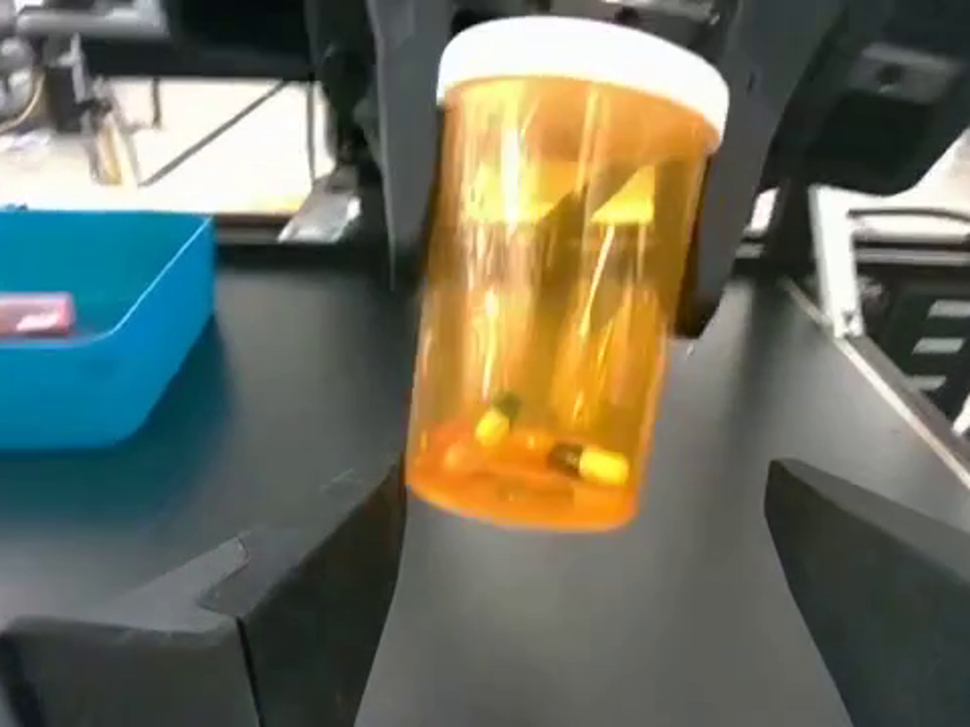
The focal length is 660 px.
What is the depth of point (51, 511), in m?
0.30
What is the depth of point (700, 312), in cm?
9.8
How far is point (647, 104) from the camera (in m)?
0.09
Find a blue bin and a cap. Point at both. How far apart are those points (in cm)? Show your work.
Blue bin: at (122, 386), depth ≈ 32.8 cm
Cap: at (583, 59), depth ≈ 8.2 cm
Offset across the image ≈ 21.8 cm
Depth offset = 32.8 - 8.2 = 24.6 cm
Straight-line distance = √(offset across the image² + depth offset²) = √(21.8² + 24.6²) = 32.9 cm
